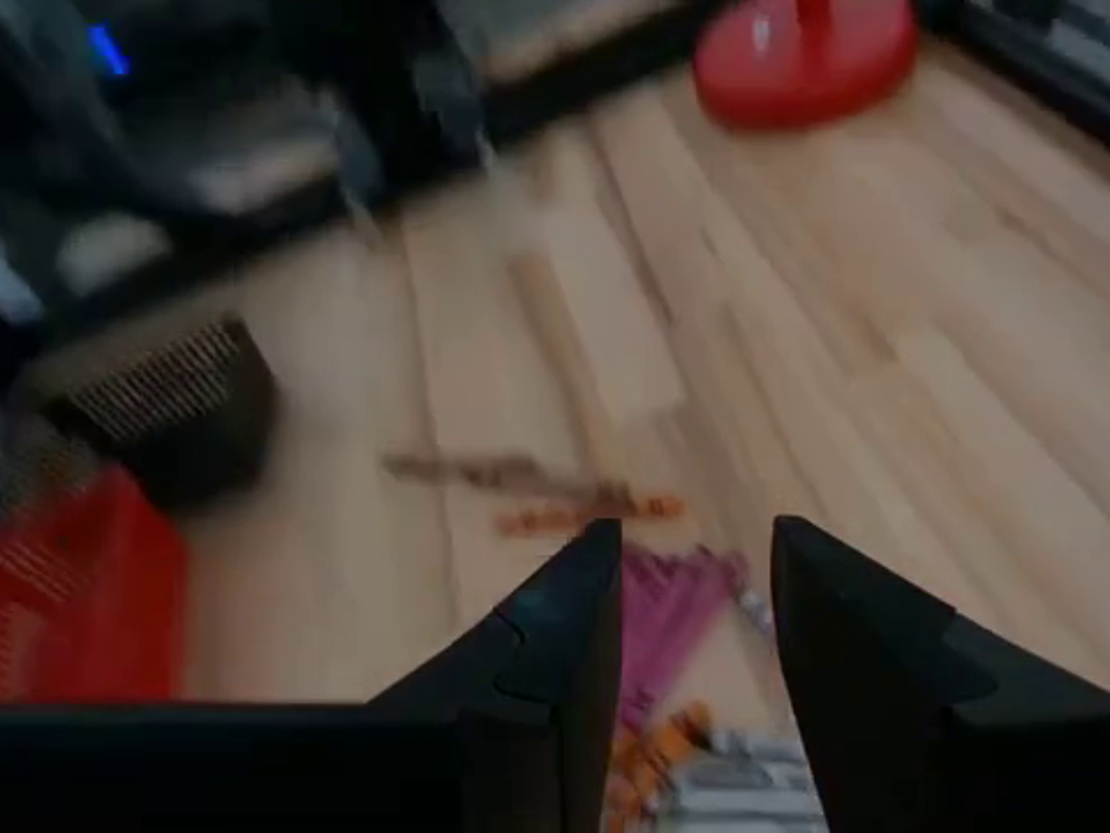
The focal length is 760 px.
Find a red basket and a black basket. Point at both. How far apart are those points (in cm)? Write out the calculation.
Red basket: pixel (54, 600), depth ≈ 41.1 cm
Black basket: pixel (172, 415), depth ≈ 47.0 cm
Difference across the image ≈ 10.7 cm
Depth difference = 47.0 - 41.1 = 5.9 cm
Distance = sqrt(difference across the image^2 + depth difference^2) = sqrt(10.7^2 + 5.9^2) = 12.2 cm
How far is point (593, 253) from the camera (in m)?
0.471
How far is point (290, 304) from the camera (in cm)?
53.6
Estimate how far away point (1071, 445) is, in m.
0.305
